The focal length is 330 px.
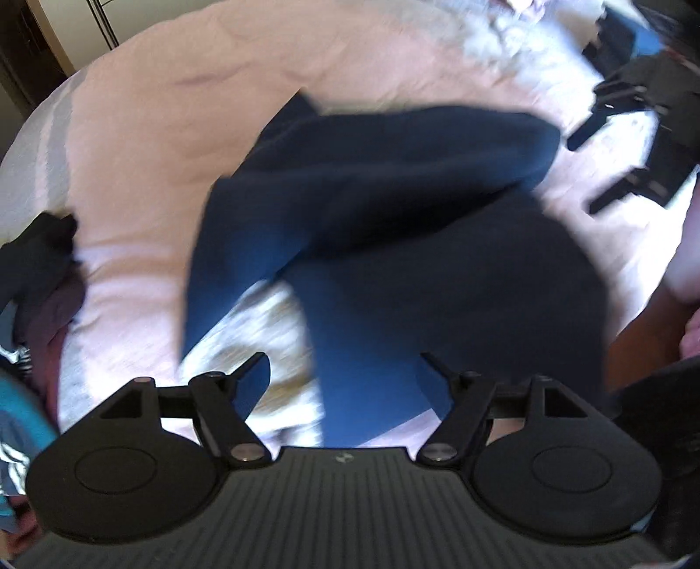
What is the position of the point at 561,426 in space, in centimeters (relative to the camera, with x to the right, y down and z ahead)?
(5.4, 3.6, 6.2)

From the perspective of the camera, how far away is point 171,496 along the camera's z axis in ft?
0.15

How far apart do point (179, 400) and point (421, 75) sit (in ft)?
1.63

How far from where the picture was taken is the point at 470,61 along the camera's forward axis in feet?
1.40

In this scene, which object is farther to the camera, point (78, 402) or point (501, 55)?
point (501, 55)

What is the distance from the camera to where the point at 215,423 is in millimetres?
73

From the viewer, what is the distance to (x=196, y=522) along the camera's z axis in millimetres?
41

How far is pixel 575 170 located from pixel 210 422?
435 millimetres

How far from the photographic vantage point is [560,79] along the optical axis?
0.41 m

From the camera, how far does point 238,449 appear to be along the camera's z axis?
0.06m

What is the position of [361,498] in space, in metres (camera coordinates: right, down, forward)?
(0.003, 0.040, 0.051)

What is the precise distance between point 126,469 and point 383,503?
0.05 m

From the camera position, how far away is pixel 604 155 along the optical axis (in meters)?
0.32

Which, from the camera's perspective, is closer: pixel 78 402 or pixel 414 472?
pixel 414 472

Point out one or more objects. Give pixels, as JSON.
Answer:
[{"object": "dark navy garment", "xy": [394, 227]}, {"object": "pink bed sheet", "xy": [166, 114]}]

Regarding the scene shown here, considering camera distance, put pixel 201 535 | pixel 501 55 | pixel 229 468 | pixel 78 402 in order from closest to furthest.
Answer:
pixel 201 535, pixel 229 468, pixel 78 402, pixel 501 55

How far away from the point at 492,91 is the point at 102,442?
53.5 centimetres

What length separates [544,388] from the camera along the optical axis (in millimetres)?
84
